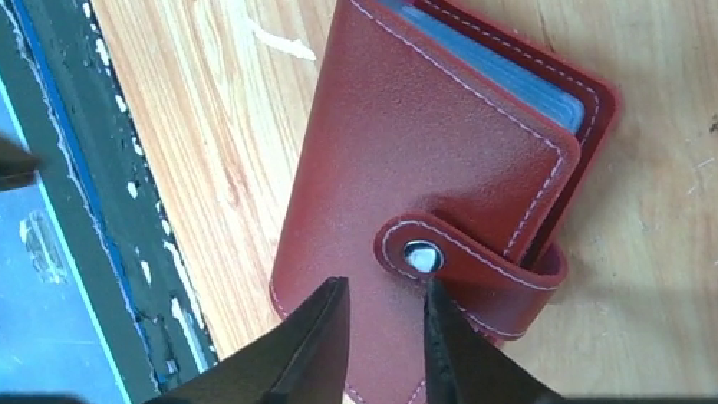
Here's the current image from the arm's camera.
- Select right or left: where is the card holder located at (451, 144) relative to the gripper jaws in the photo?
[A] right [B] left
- [A]
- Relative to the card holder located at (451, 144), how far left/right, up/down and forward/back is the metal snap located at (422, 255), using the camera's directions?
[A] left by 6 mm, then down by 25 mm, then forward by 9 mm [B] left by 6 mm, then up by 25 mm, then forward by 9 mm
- [A]
